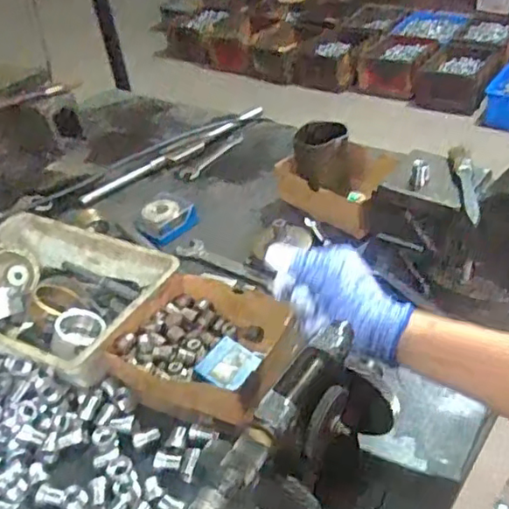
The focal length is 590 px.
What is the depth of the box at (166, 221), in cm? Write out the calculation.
Endpoints: (143, 236), (192, 203)
True size ≈ 8.0 cm
Size in pixels = √((192 - 143)² + (236 - 203)²) = 59 px
Distance from the camera = focal length × true size / size in pixels = 590 × 8.0 / 59 = 80.0 cm
